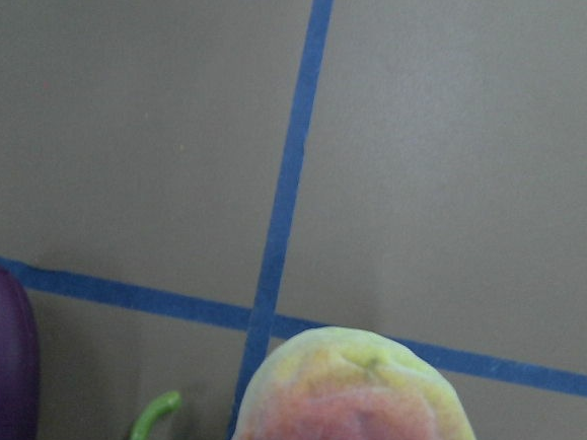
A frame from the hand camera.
what depth is point (222, 426) at Answer: 19.4 centimetres
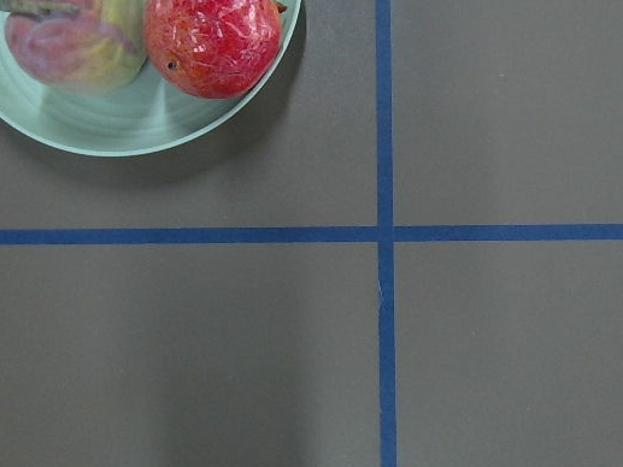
what depth is point (294, 158) at Answer: 36.2 centimetres
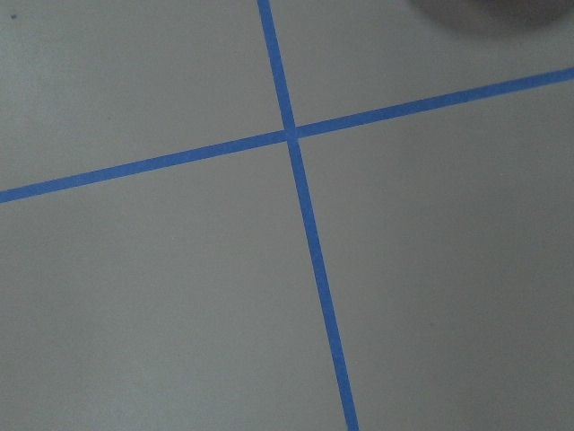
what depth is point (74, 417) at Answer: 37.7 centimetres
